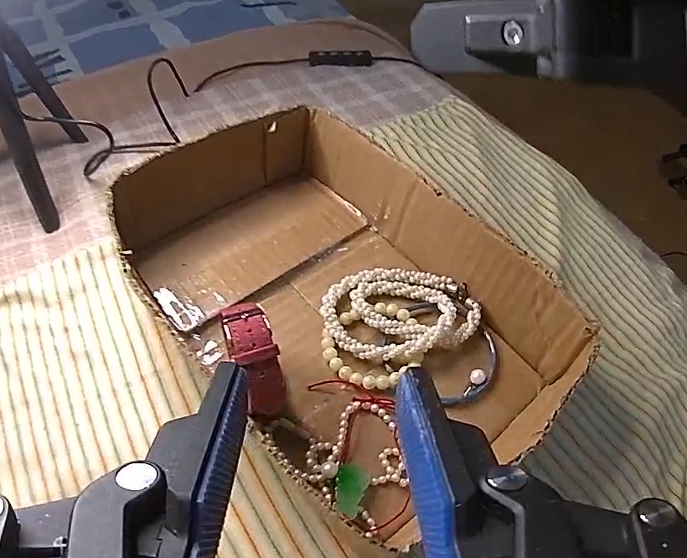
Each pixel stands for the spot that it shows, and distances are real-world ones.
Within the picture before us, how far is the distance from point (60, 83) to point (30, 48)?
0.184m

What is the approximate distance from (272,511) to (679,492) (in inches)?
9.90

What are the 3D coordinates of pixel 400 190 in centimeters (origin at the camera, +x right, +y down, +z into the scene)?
(3.8, -5.8, 33.4)

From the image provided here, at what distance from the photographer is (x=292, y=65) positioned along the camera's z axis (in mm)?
521

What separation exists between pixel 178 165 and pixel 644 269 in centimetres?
36.6

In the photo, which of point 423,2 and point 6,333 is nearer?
point 6,333

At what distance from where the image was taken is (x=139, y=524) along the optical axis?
73 millimetres

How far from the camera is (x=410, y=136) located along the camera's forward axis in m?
0.444

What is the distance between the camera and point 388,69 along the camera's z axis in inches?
20.91

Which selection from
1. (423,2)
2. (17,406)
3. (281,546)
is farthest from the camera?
(423,2)

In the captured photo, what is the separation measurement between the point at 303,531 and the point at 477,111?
1.343 ft

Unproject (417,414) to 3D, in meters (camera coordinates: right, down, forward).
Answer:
(0.016, 0.028, 0.104)

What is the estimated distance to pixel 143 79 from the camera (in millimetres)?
482

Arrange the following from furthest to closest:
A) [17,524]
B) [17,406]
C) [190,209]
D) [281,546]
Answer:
[190,209] → [17,406] → [281,546] → [17,524]

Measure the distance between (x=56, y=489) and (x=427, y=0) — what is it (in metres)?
1.801

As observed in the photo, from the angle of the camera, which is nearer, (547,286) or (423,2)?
(547,286)

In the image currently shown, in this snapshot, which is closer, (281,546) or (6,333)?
(281,546)

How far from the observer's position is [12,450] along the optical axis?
236 mm

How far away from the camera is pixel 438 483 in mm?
85

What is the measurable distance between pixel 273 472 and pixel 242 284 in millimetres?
121

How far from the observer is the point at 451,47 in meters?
0.121

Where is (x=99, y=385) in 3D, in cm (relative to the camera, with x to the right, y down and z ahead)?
(-14.0, 6.3, 27.1)

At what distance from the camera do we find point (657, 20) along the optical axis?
0.067 m
